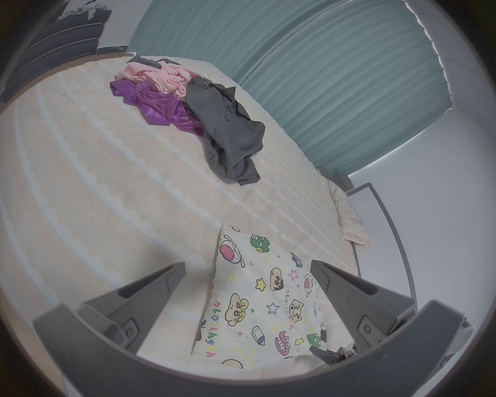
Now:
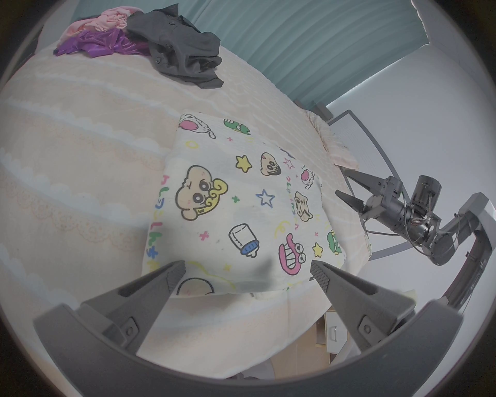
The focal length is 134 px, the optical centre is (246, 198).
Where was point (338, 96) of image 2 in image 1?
[360, 166]
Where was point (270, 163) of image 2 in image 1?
[277, 278]
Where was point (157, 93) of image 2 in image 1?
[207, 199]
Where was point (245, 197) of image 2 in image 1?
[258, 308]
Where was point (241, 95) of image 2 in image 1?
[272, 186]
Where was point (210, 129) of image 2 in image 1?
[241, 256]
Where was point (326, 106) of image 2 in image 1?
[348, 176]
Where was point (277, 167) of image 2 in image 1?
[281, 281]
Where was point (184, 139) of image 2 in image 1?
[225, 270]
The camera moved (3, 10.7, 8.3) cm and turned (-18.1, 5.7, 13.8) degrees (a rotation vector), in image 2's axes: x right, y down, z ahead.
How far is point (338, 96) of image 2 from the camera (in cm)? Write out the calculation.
Same point in image 1: (360, 166)
Lens distortion: too large to triangulate
Depth by eye ≈ 122.0 cm
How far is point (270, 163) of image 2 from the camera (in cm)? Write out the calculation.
Same point in image 1: (277, 278)
Lens distortion: too large to triangulate
Depth by eye ≈ 18.8 cm
